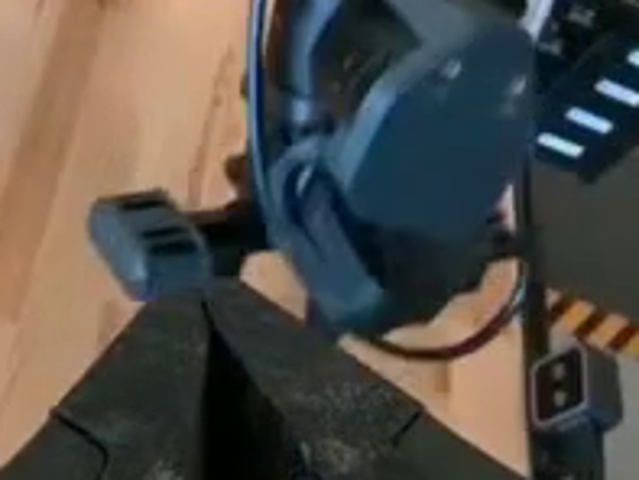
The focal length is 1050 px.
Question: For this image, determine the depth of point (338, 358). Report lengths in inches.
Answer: about 3 in

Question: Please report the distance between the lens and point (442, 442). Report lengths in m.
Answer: about 0.07 m

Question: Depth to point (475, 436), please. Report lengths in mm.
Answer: about 669 mm

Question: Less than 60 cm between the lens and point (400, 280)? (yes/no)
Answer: yes

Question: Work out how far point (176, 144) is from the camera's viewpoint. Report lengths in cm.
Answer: about 67 cm

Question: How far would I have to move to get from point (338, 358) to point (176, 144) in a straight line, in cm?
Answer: about 60 cm

